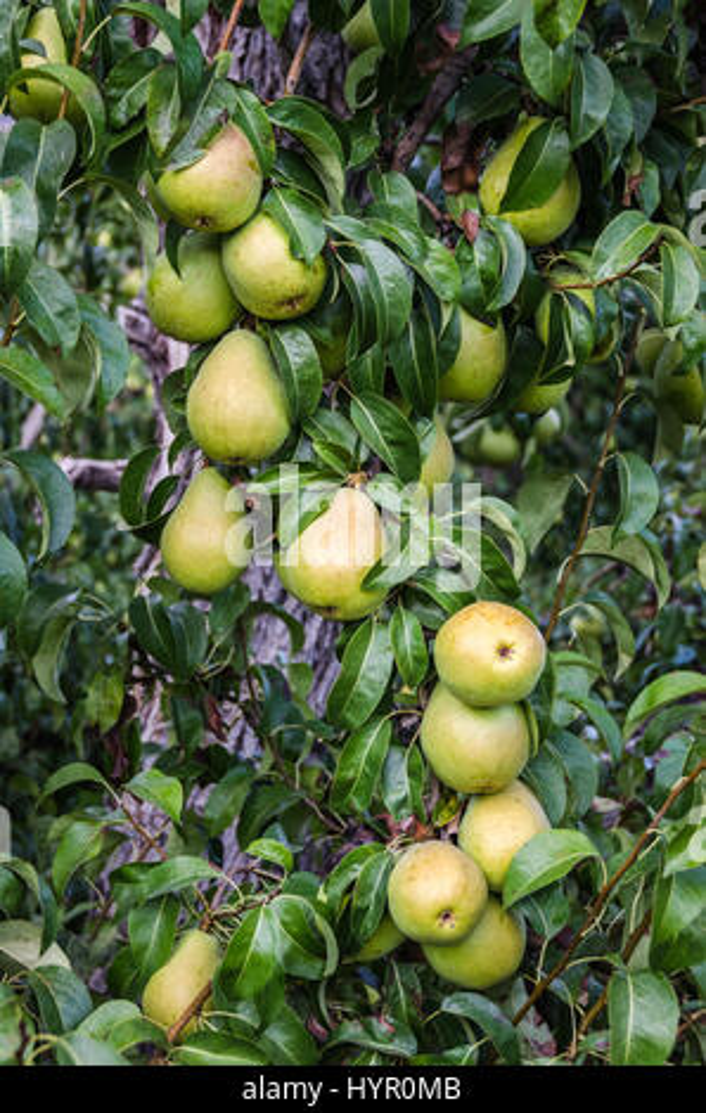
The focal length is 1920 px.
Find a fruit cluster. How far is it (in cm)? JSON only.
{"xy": [493, 806], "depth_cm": 117.7}
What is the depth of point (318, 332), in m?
1.228
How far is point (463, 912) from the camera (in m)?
1.131
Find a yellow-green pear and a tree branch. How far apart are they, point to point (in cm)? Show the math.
Yellow-green pear: pixel (207, 536), depth ≈ 124.5 cm
Tree branch: pixel (432, 107), depth ≈ 133.4 cm
Offset across the image ≈ 33.4 cm
Depth offset = 133.4 - 124.5 = 8.9 cm
Straight-line distance = √(offset across the image² + depth offset²) = √(33.4² + 8.9²) = 34.6 cm
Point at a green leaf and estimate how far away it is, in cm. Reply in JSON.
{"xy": [361, 676], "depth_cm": 119.4}
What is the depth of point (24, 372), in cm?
110.4
